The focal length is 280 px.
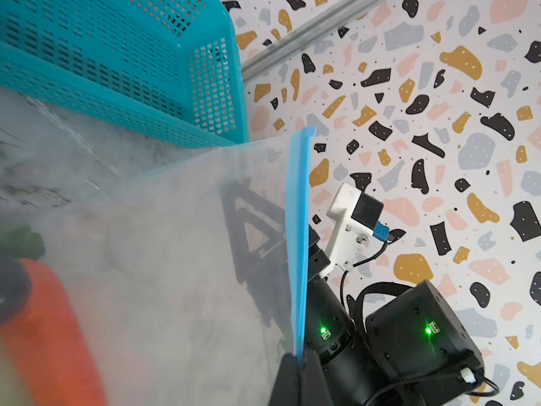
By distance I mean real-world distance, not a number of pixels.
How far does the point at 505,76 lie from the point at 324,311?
0.50 metres

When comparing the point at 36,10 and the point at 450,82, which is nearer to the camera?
the point at 36,10

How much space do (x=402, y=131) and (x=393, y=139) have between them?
20mm

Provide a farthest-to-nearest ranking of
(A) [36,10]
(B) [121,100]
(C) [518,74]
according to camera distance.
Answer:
(C) [518,74], (A) [36,10], (B) [121,100]

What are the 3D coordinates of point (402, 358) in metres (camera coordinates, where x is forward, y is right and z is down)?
(0.187, 0.094, 0.103)

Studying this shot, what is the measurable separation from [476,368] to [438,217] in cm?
36.2

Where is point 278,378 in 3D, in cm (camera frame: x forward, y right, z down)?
(8.1, 0.3, 4.8)

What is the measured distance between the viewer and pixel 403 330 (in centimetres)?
18.9

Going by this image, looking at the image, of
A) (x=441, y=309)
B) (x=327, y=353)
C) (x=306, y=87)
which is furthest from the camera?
(x=306, y=87)

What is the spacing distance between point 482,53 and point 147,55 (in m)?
0.56

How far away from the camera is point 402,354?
7.36 inches

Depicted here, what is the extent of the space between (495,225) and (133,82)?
2.035 feet

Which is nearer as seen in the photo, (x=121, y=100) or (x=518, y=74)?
(x=121, y=100)

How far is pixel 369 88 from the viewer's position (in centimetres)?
55.3

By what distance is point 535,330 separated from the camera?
39.6 centimetres

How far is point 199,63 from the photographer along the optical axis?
540mm

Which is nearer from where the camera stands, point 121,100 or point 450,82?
point 121,100

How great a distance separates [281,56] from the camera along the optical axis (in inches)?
25.35

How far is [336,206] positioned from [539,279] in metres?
0.40

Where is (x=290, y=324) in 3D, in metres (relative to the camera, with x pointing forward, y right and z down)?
(0.106, 0.008, 0.044)

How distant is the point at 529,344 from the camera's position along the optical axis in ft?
1.30

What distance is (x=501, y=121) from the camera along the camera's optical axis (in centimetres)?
43.8

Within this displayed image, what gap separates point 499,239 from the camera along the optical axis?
0.43 meters
